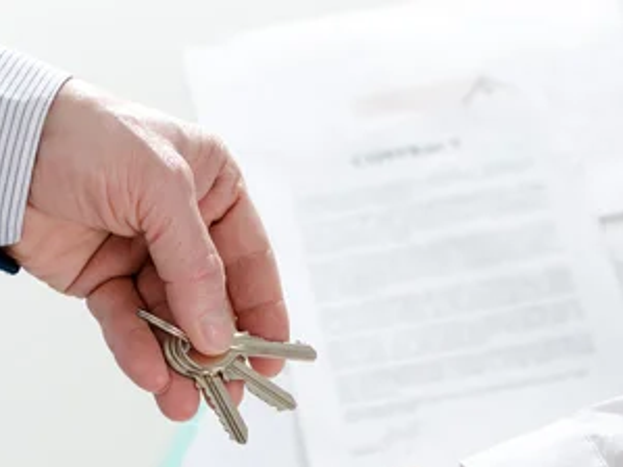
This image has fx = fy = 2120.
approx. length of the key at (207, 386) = 2.3 inches.
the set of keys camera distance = 37.7 inches.
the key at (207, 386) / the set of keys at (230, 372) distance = 0.5 inches.
